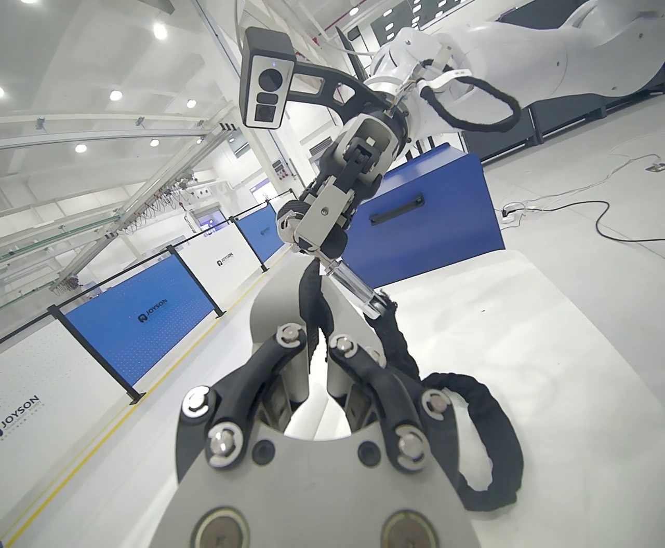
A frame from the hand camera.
camera depth of the spot at pixel x=186, y=151: 5.4 m
nearer to lens (the spot at pixel x=140, y=325 / the spot at pixel x=159, y=445): The spot at pixel x=159, y=445
the spot at pixel x=532, y=433 depth value: 0.2 m
the spot at pixel x=507, y=316 range from camera: 0.4 m
farther target (the spot at pixel x=178, y=219, the spot at pixel x=430, y=376): The spot at pixel x=178, y=219
